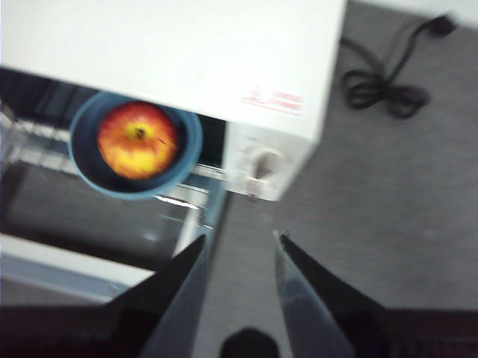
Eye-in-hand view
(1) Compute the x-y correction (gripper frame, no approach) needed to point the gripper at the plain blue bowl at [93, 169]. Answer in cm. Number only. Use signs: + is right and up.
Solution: (-14.0, -3.4)
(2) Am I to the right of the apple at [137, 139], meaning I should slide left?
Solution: Yes
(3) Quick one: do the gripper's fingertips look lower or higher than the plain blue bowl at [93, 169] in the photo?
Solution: Lower
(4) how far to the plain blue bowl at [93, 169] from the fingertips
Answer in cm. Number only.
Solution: 23.0
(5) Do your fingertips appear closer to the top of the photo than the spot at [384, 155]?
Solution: No
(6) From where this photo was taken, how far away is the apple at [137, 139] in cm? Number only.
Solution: 30.6
